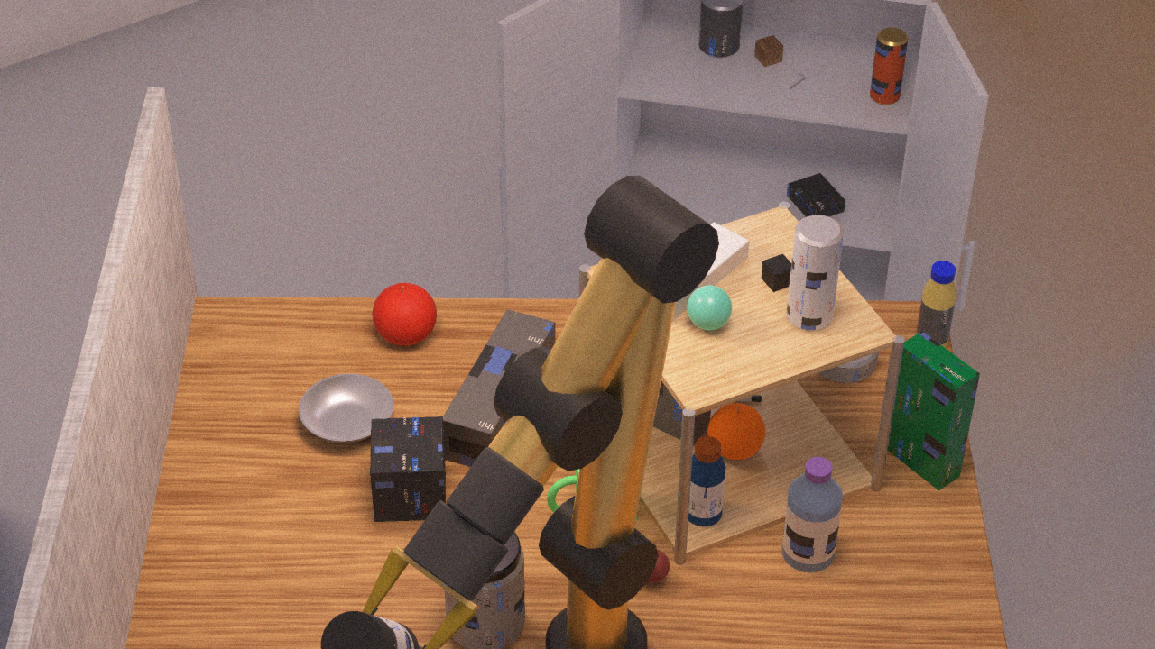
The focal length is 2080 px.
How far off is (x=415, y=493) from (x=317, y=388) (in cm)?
24.1

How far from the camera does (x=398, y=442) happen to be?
8.034 ft

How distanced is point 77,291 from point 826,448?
2031mm

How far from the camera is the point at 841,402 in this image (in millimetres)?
2621

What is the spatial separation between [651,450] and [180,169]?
6.927 ft

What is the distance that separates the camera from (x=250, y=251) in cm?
419.2

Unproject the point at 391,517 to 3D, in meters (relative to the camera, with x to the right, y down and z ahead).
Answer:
(-0.221, 0.229, 2.468)

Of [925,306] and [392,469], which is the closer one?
[392,469]

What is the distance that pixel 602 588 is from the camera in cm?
215.3

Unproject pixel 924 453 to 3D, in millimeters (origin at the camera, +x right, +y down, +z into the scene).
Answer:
(417, 156, 2501)

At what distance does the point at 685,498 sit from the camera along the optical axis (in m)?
2.35

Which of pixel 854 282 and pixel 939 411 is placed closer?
pixel 939 411

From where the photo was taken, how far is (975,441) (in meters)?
3.82

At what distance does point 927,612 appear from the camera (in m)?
2.38

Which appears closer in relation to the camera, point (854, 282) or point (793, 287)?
point (793, 287)

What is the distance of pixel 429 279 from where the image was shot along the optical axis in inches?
162.77

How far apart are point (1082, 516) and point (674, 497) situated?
1436mm
